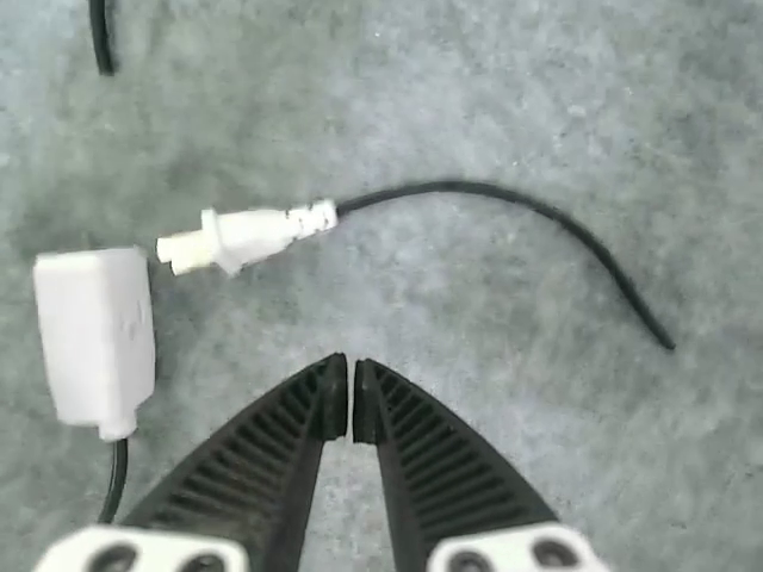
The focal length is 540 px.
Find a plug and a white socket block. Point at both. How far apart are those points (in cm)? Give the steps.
Plug: pixel (234, 241), depth ≈ 15.6 cm
White socket block: pixel (93, 297), depth ≈ 15.6 cm
Difference across the image ≈ 4.4 cm
Depth difference = 15.6 - 15.6 = 0.0 cm
Total distance = sqrt(difference across the image^2 + depth difference^2) = sqrt(4.4^2 + 0.0^2) = 4.4 cm
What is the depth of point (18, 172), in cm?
17.5
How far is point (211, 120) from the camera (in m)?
0.171
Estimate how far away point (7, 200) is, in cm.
17.6
